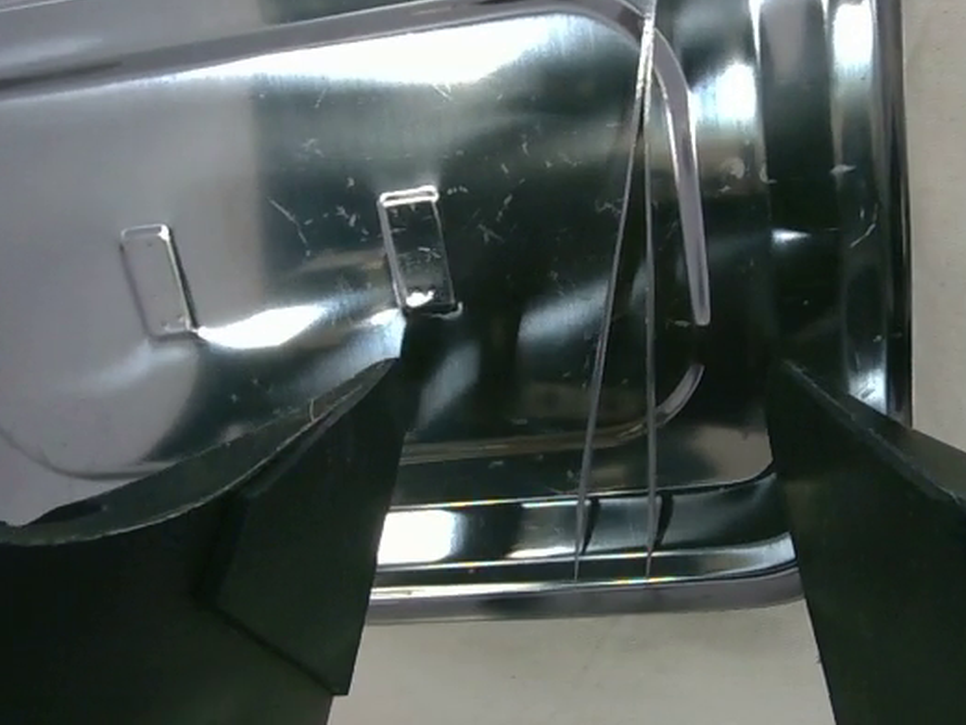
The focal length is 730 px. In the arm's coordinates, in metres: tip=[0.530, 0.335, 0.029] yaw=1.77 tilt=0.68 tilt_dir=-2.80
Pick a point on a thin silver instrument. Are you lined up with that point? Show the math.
Thin silver instrument: pixel (640, 112)
Spot straight below the gripper: (585, 378)
Error right in the picture ≈ 0.012 m
Error up in the picture ≈ 0.053 m
Picture right, in the arm's axes = (cos(yaw), sin(yaw)) = (cos(1.77), sin(1.77)) = (-0.198, 0.980)
Picture up, in the arm's axes = (-sin(yaw), cos(yaw)) = (-0.980, -0.198)
Move = error right * picture right + error up * picture up = 0.012 * (-0.198, 0.980) + 0.053 * (-0.980, -0.198) = (-0.054, 0.001) m
New position = tip + move = (0.530, 0.335) + (-0.054, 0.001) = (0.476, 0.336) m
Length of the move = sqrt((-0.054)^2 + 0.001^2) = 0.054 m
Lined up (within 0.02 m)? 0.054 >= 0.02, so no
